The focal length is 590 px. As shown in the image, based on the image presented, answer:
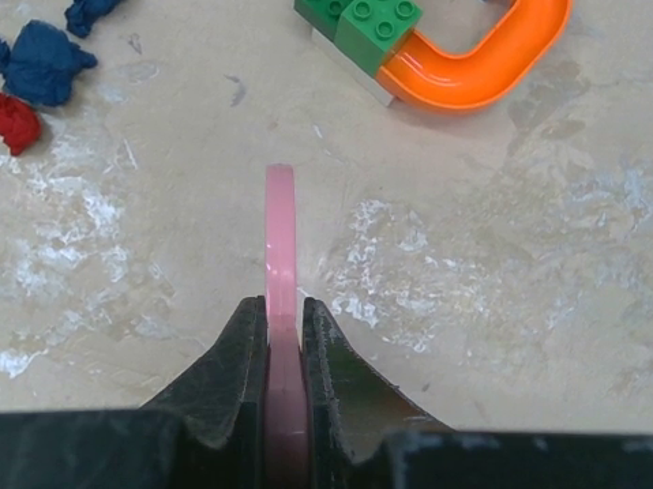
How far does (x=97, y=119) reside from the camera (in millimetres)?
351

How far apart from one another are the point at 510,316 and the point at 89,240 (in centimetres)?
25.6

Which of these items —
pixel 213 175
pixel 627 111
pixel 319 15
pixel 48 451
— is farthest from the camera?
pixel 627 111

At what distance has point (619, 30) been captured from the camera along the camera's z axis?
0.389m

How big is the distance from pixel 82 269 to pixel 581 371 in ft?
0.998

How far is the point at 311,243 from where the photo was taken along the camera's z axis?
0.356 metres

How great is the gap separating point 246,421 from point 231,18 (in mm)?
332

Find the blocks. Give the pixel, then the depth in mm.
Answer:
(446, 7), 379 mm

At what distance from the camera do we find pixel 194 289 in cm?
34.7

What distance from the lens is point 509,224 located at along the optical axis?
0.369 meters

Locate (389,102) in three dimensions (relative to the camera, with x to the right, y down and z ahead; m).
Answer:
(0.038, -0.087, 0.366)

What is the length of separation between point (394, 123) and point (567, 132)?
0.360 ft

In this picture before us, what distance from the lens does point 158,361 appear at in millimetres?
341

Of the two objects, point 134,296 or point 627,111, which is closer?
point 134,296

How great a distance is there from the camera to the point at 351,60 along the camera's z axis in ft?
1.166

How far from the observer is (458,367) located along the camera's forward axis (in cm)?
35.7

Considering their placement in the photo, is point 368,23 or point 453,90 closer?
point 368,23

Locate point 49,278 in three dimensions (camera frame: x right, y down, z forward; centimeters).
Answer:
(-16.3, 2.0, 33.9)

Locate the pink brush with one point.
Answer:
[281, 232]
